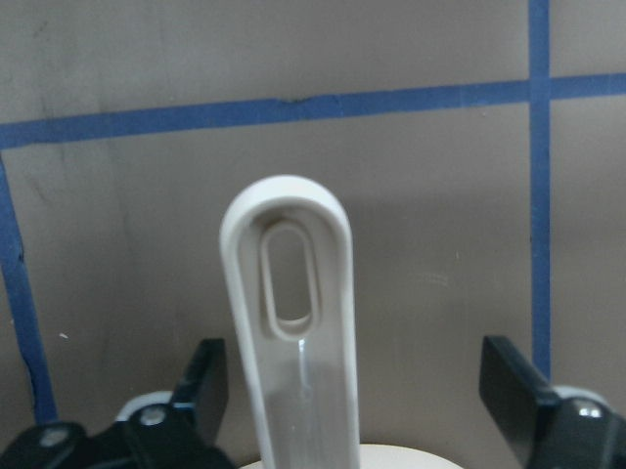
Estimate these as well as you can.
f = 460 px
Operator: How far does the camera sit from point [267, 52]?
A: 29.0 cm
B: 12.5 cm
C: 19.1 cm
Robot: C
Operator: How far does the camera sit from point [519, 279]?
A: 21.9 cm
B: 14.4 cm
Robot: A
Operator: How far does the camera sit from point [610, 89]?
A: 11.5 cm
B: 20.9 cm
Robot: B
